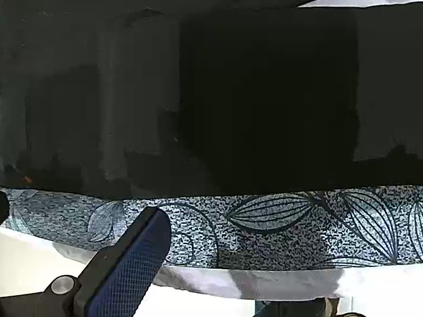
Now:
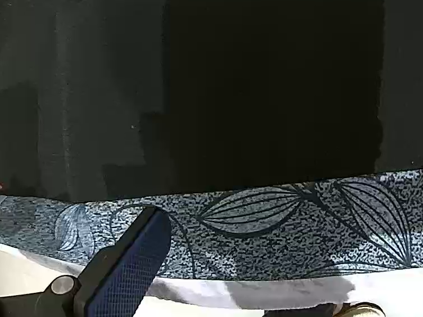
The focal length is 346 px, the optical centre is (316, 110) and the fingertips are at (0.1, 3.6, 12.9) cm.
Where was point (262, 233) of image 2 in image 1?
[279, 230]
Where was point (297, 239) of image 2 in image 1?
[307, 236]
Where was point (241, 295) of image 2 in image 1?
[250, 286]
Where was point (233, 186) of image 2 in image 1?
[256, 192]
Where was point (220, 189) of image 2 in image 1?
[247, 193]
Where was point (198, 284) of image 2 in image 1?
[216, 274]
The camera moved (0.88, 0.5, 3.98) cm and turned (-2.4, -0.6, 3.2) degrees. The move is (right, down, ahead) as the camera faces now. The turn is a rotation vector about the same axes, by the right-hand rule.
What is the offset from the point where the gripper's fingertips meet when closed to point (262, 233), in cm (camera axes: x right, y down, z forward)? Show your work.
Same point in image 1: (279, 230)
Lens distortion: small
With the camera's turn undone = (279, 230) rotated by (2.4, 0.6, -3.2) degrees = (289, 216)
Parallax in x = 289 - 262 = 27 px
Pixels from centre = 289 - 316 = -27 px
Depth = (focal length · move right - pixels from centre · move ahead) / parallax = (346 · 0.88 - (-27) · 3.98) / 27 = (304.48 - (-107.46)) / 27 = 411.94 / 27 = 15.3 cm
Right of the camera ≈ -2.5 cm
Down from the camera ≈ 5.7 cm
From the fingertips = (right, down, depth) - fingertips = (-2.5, 5.7, 15.3) - (0.1, 3.6, 12.9) = (-2.6, 2.1, 2.4) cm
Would closing now pinch that exact spot? no
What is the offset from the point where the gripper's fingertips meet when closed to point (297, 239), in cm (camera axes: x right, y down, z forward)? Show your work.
Same point in image 1: (307, 236)
Lens distortion: small
With the camera's turn undone = (307, 236) rotated by (2.4, 0.6, -3.2) degrees = (317, 220)
Parallax in x = 317 - 297 = 20 px
Pixels from centre = 317 - 316 = 1 px
Depth = (focal length · move right - pixels from centre · move ahead) / parallax = (346 · 0.88 - 1 · 3.98) / 20 = (304.48 - 3.98) / 20 = 300.5 / 20 = 15.0 cm
Right of the camera ≈ -0.8 cm
Down from the camera ≈ 5.9 cm
From the fingertips = (right, down, depth) - fingertips = (-0.8, 5.9, 15.0) - (0.1, 3.6, 12.9) = (-0.9, 2.3, 2.1) cm
Would closing now pinch that exact spot? no
